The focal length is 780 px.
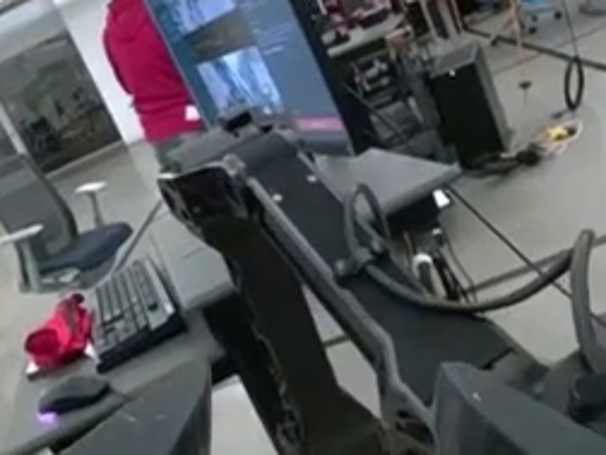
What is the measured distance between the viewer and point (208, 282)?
1.180m

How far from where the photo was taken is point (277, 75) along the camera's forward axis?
105.7 cm

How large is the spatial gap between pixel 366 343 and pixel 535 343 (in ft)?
7.229

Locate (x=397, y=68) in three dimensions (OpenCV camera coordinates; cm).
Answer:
(46.3, -78.5, 395.8)

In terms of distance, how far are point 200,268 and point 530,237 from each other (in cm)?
221.9

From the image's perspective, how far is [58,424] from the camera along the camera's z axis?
1094 mm

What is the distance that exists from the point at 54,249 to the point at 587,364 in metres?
3.763

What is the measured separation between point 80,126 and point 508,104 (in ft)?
8.834

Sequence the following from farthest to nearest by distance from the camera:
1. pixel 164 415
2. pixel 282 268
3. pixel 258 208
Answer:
pixel 282 268
pixel 258 208
pixel 164 415

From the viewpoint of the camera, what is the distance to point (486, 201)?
3702mm

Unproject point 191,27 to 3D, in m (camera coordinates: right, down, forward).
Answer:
(-0.189, -0.332, 1.308)

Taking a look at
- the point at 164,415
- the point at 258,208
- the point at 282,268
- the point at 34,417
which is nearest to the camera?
the point at 164,415

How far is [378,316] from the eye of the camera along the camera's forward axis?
39.2cm

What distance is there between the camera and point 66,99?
16.543 ft

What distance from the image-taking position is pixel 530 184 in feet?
12.093

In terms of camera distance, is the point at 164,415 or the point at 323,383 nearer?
the point at 164,415

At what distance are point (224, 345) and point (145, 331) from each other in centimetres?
16.0

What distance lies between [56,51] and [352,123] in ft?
14.646

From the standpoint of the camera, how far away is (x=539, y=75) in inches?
191.52

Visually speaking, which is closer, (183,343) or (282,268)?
(282,268)

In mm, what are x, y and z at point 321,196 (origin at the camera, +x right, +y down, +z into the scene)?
(9, -17, 437)

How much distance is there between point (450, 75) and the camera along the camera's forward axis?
3865 millimetres

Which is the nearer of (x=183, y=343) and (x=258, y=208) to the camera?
(x=258, y=208)
